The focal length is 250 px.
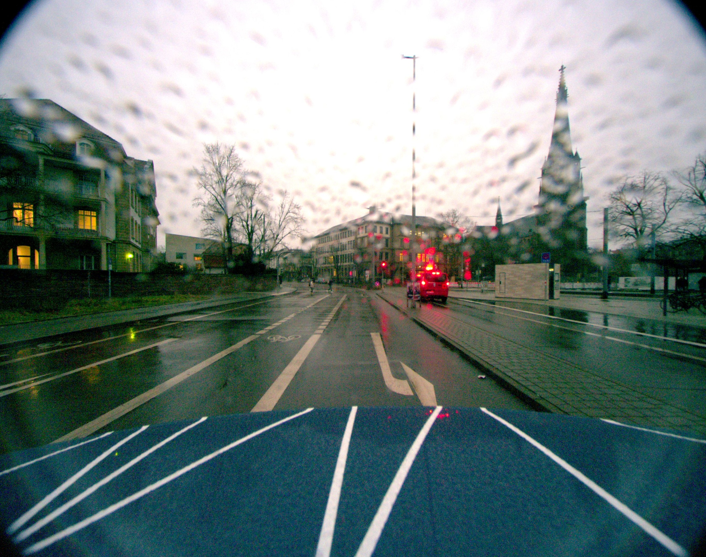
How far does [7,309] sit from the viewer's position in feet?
41.2

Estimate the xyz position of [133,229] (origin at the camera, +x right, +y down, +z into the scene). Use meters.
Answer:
(-30.29, -6.73, 35.12)

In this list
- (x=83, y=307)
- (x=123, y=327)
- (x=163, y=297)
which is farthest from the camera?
(x=163, y=297)

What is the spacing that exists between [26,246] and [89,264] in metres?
5.05

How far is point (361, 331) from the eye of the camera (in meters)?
8.07

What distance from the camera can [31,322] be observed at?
9.59 m

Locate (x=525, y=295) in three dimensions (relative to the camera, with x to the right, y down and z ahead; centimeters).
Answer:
(1344, 129, 1927)

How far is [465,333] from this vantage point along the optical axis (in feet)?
22.6

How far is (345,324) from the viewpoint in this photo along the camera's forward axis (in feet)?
31.1

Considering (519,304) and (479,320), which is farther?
(519,304)

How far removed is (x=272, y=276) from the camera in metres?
39.9

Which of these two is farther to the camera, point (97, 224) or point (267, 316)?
point (97, 224)

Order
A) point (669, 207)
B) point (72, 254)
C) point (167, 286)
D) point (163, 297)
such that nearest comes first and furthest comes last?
1. point (163, 297)
2. point (167, 286)
3. point (72, 254)
4. point (669, 207)

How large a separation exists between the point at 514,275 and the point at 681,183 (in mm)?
47180

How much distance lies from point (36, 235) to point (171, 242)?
183 feet

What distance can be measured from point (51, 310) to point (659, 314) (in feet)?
93.2

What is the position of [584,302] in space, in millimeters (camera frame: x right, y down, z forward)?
(16729, 1730, 17853)

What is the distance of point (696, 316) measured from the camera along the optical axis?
11276 mm

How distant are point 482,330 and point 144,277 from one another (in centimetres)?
2805

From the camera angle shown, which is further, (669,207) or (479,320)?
(669,207)

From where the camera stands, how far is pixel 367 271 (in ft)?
229

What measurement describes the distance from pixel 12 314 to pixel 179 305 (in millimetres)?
6423

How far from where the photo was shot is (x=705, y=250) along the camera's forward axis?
111 ft
